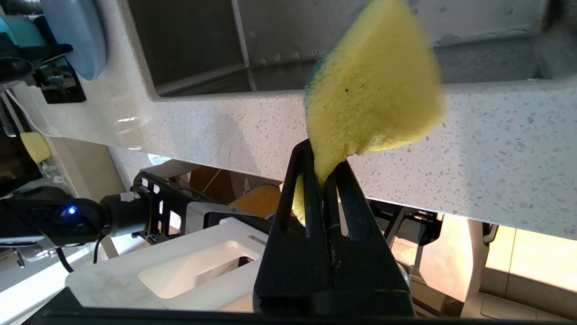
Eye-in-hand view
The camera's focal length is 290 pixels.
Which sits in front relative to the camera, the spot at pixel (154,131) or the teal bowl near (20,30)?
The spot at pixel (154,131).

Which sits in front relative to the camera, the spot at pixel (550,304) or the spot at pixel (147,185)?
The spot at pixel (147,185).

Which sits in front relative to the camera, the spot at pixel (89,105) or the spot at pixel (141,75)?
The spot at pixel (141,75).

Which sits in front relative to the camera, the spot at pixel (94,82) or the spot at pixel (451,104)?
The spot at pixel (451,104).

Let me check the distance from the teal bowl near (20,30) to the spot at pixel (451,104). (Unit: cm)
82.3 centimetres.

